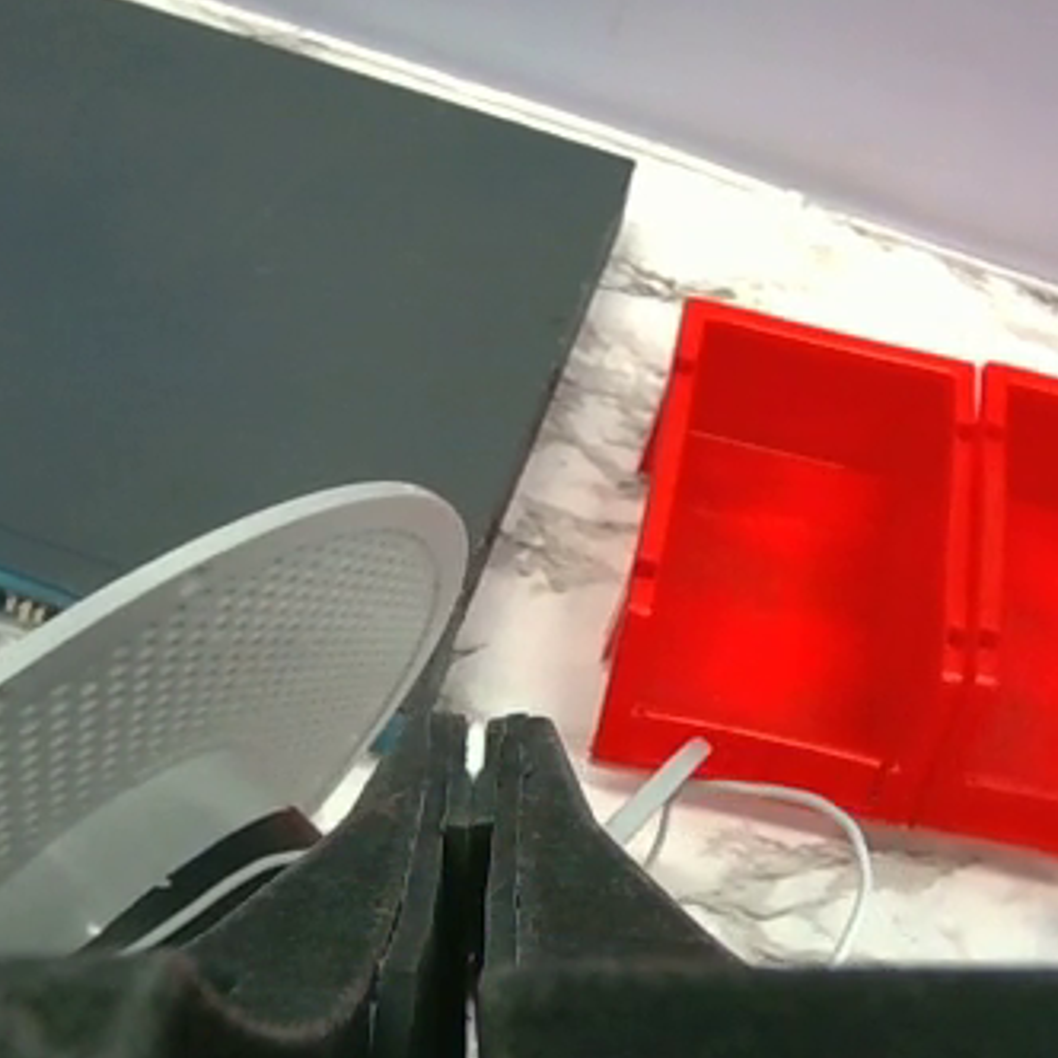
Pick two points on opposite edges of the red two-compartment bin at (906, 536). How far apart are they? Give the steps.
Real size ≈ 18.1 cm
Edges: (926, 823), (1026, 372)
Apparent size = √((1026 − 926)² + (823 − 372)²) = 462 px
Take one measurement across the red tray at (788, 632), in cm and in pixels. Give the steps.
Real size ≈ 17.5 cm
Edges: (764, 778), (850, 340)
Apparent size = √((850 − 764)² + (778 − 340)²) = 446 px
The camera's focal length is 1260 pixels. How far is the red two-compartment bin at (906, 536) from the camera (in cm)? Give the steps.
Depth = focal length × real size / apparent size = 1260 × 18.1 / 462 = 49.4 cm
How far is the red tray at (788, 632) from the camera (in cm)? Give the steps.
Depth = focal length × real size / apparent size = 1260 × 17.5 / 446 = 49.4 cm
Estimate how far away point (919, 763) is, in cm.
44.9
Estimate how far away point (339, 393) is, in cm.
50.4
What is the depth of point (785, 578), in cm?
53.0
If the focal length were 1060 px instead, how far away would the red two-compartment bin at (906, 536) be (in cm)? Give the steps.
Depth = focal length × real size / apparent size = 1060 × 18.1 / 462 = 41.5 cm
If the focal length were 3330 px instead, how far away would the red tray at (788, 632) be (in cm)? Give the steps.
Depth = focal length × real size / apparent size = 3330 × 17.5 / 446 = 130.7 cm
